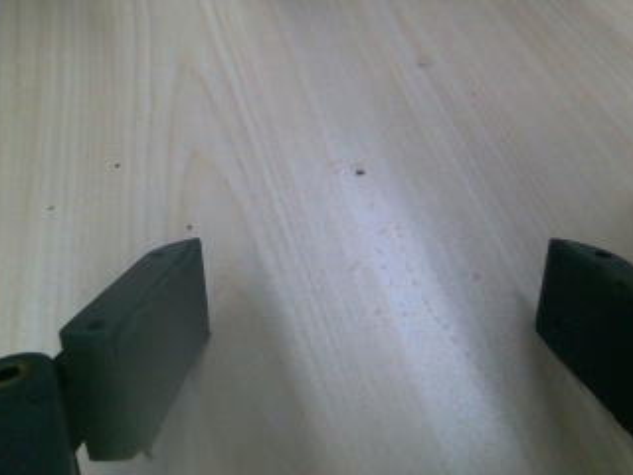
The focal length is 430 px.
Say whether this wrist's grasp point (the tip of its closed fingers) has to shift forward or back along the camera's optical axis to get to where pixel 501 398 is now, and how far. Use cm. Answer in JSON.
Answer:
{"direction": "back", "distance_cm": 1.9}

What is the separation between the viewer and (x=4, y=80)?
0.490 feet

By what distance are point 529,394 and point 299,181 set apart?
0.079 meters

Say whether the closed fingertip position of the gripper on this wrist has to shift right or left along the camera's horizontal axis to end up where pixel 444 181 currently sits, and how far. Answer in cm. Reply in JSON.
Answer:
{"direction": "right", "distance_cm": 2.3}

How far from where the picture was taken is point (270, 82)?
0.474 ft

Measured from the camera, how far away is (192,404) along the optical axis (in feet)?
0.313

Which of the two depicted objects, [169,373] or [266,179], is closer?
[169,373]

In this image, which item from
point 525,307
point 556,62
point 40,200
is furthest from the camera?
point 556,62

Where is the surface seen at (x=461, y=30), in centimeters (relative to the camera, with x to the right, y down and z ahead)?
(5.3, -7.6, 15.4)

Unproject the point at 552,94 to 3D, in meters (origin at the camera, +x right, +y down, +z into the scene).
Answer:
(0.078, -0.047, 0.137)

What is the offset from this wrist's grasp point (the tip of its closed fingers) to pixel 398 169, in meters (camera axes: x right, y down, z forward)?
(0.011, -0.026, 0.013)

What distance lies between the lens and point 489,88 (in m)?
0.140

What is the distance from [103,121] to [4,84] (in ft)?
0.139

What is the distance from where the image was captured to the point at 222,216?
0.391 ft

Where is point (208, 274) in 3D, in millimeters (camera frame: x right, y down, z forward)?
(-27, 9, 111)

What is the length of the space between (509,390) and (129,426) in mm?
77

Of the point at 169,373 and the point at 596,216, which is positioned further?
the point at 596,216

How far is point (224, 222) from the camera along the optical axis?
0.388 feet

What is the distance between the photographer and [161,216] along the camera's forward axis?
120 millimetres

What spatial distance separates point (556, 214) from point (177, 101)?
120 millimetres

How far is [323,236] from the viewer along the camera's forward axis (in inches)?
4.52

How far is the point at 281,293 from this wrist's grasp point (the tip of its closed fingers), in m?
0.024

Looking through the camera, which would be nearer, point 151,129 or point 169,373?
point 169,373

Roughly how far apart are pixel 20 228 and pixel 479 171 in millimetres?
129

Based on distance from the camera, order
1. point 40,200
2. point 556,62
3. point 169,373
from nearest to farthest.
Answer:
1. point 169,373
2. point 40,200
3. point 556,62

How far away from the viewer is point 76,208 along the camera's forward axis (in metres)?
0.122
